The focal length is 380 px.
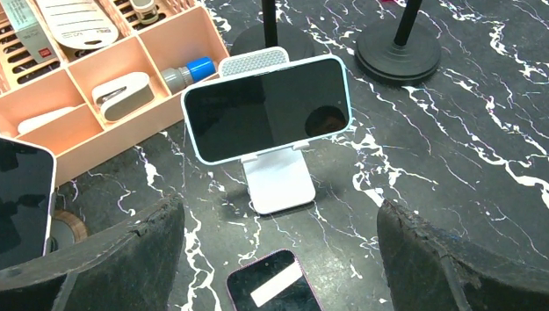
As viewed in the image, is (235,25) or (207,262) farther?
(235,25)

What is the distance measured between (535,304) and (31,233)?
362 mm

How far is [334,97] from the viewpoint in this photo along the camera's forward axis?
1.158ft

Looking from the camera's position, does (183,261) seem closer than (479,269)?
No

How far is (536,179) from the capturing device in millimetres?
398

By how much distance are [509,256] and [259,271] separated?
9.51 inches

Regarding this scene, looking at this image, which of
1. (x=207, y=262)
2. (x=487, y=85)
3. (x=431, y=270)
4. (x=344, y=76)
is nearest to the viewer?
(x=431, y=270)

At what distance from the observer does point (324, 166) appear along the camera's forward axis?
421mm

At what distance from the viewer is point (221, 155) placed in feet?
1.160

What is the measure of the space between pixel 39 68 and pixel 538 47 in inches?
26.48

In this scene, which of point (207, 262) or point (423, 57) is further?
point (423, 57)

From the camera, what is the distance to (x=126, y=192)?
418mm

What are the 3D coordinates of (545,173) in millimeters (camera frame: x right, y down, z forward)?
(296, 20, 401)

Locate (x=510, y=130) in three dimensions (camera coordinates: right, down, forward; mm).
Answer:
(276, -29, 432)

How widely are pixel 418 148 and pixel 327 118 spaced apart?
136mm

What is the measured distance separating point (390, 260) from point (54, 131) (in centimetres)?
39.3

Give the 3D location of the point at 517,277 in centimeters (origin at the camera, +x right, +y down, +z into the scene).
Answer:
(4.6, 2.3, 6.9)

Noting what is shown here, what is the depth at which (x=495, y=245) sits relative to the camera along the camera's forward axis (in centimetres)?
36.4

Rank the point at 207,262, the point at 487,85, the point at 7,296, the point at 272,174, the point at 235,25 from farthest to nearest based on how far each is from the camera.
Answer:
the point at 235,25
the point at 487,85
the point at 272,174
the point at 207,262
the point at 7,296

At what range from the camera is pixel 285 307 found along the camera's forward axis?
342mm

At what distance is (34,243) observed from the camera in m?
0.319

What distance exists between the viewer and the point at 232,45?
50.9cm

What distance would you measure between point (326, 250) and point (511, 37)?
0.401 meters
